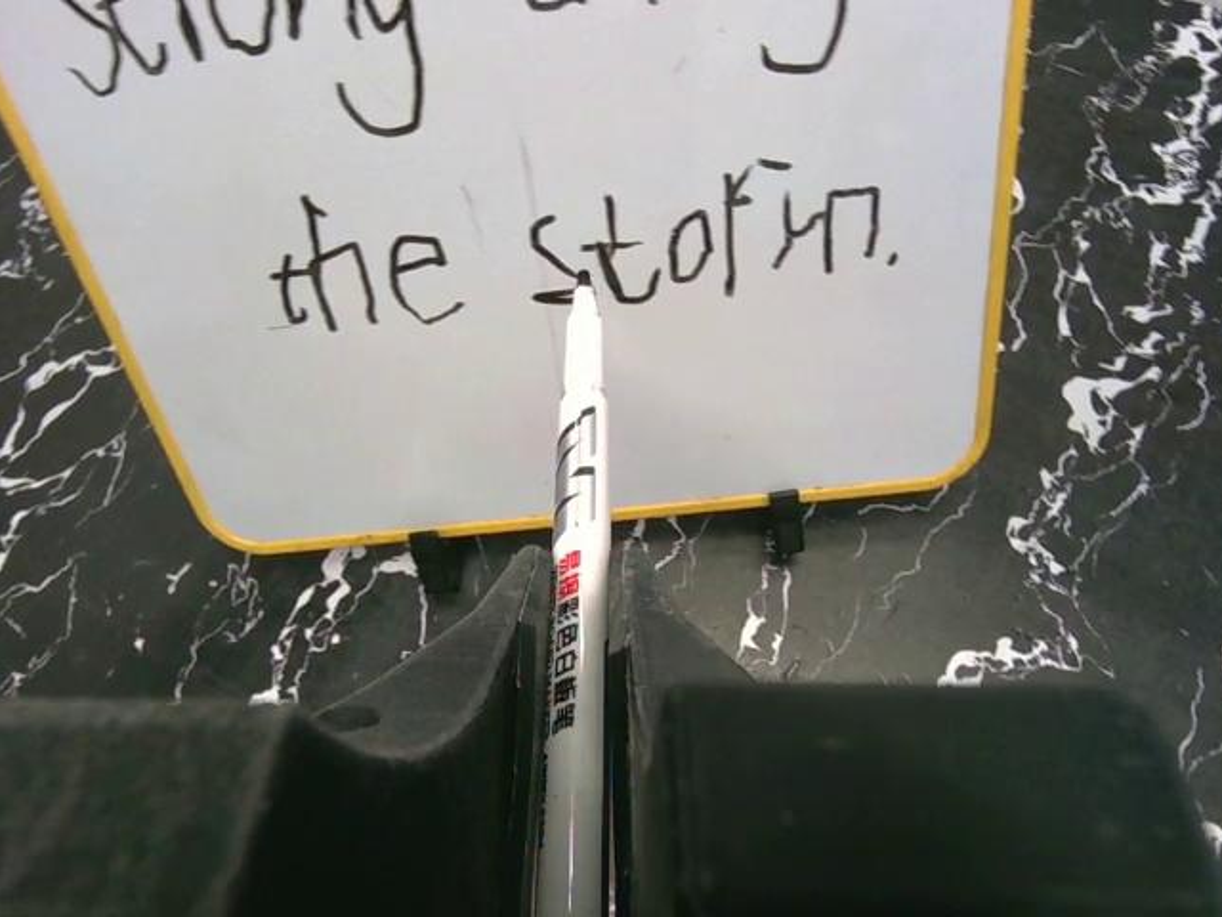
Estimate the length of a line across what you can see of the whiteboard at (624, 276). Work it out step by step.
True size ~ 34.7 cm
Endpoints: (81, 276), (1001, 276)
Apparent size = 1001 - 81 = 920 px
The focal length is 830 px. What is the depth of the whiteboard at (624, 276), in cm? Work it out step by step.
Distance from the camera = focal length * true size / apparent size = 830 * 34.7 / 920 = 31.3 cm
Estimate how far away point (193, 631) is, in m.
0.39
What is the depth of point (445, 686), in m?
0.09
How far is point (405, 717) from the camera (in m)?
0.08
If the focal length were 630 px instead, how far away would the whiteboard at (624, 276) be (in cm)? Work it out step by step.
Distance from the camera = focal length * true size / apparent size = 630 * 34.7 / 920 = 23.8 cm
